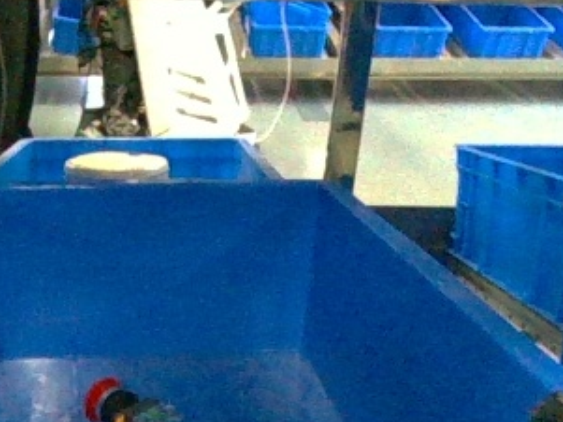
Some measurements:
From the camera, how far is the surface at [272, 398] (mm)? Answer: The depth is 640 mm.
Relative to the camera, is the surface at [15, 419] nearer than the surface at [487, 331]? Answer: No.
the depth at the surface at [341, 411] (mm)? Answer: Somewhere near 606 mm.
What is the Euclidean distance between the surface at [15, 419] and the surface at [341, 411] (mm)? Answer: roughly 264 mm
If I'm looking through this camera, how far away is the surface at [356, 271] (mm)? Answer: Somewhere near 588 mm.
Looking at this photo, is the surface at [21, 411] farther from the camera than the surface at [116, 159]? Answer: No.
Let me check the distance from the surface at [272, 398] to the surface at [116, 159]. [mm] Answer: Somewhere around 471 mm.
